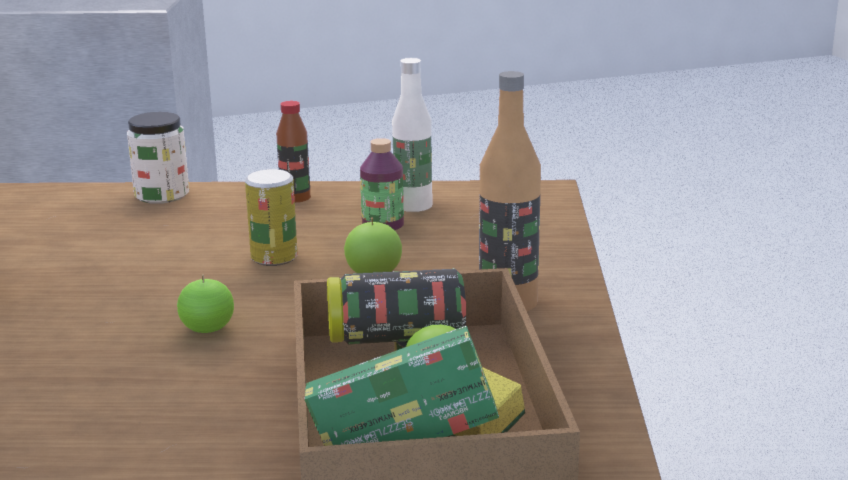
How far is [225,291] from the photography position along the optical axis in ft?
4.78

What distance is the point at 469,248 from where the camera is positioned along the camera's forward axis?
1708 mm

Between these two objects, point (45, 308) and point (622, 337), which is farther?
point (622, 337)

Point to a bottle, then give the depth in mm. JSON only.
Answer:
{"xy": [511, 195], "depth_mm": 1448}

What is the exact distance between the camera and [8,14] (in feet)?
8.67

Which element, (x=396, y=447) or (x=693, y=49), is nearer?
(x=396, y=447)

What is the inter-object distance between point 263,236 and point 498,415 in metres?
0.62

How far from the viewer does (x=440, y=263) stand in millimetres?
1660

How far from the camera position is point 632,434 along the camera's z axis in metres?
1.24

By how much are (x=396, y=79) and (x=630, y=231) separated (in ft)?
5.45

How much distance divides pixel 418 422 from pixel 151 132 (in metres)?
0.90

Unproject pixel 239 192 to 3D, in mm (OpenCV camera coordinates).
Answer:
(-300, -77, 1937)

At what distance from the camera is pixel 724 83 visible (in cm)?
509.4

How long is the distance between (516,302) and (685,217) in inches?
94.73

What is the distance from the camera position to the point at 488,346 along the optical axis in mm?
1422

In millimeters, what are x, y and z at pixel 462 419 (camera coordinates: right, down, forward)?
(36, 169, 1122)

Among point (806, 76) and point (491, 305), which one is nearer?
point (491, 305)

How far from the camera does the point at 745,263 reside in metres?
3.34
